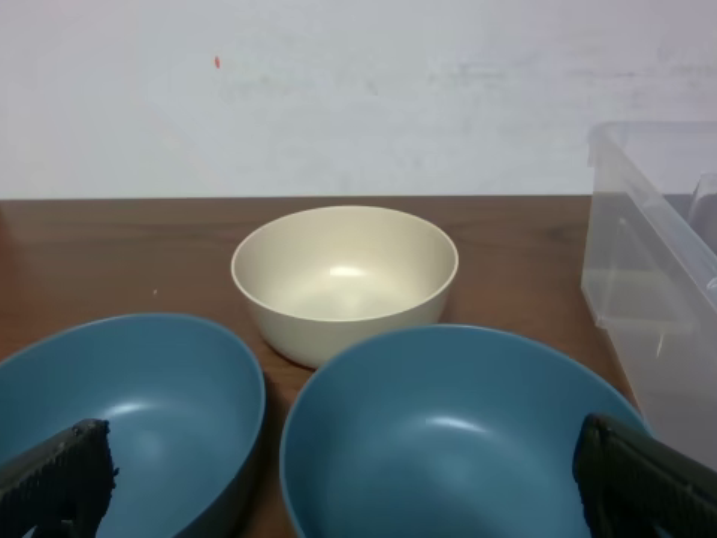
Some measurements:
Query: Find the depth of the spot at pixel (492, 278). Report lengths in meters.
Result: About 0.455m
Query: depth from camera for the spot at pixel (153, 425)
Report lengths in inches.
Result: About 12.1in
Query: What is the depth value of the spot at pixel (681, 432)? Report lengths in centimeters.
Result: About 25.1cm
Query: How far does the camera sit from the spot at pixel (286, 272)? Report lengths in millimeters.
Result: About 425mm
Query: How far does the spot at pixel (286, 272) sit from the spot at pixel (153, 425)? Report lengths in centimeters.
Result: About 16.8cm
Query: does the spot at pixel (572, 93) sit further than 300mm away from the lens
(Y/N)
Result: Y
